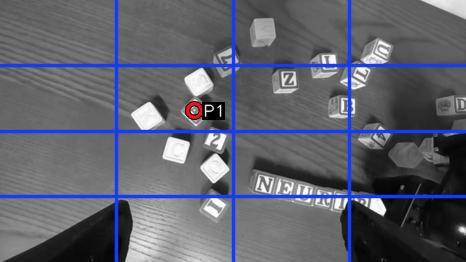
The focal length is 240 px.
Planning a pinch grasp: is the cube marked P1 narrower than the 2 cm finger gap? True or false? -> False
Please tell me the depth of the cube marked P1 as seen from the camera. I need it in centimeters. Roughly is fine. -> Around 32 cm
